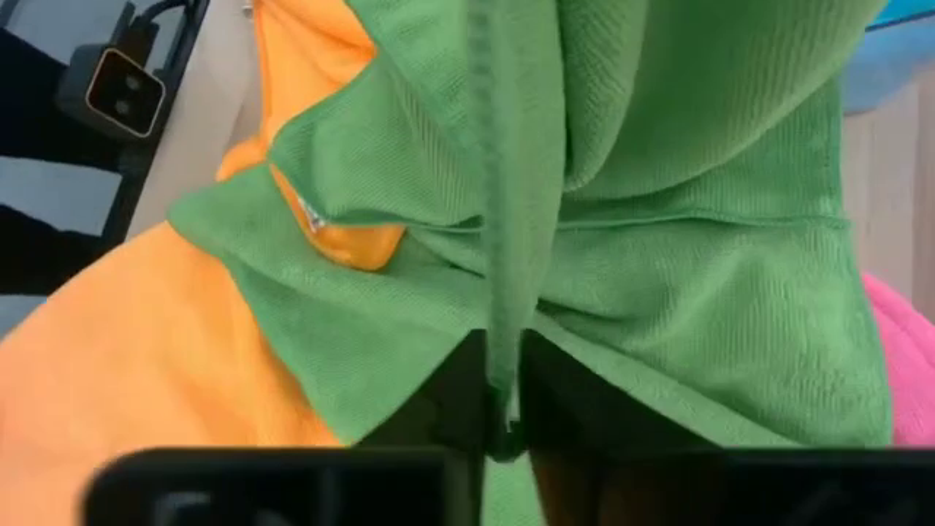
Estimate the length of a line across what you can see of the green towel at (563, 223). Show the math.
True size: about 33.1 cm
Endpoints: (173, 223), (846, 223)
Size in pixels = 846 - 173 = 673 px
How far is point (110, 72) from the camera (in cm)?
29.0
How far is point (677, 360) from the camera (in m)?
0.20
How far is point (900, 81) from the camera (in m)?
0.23
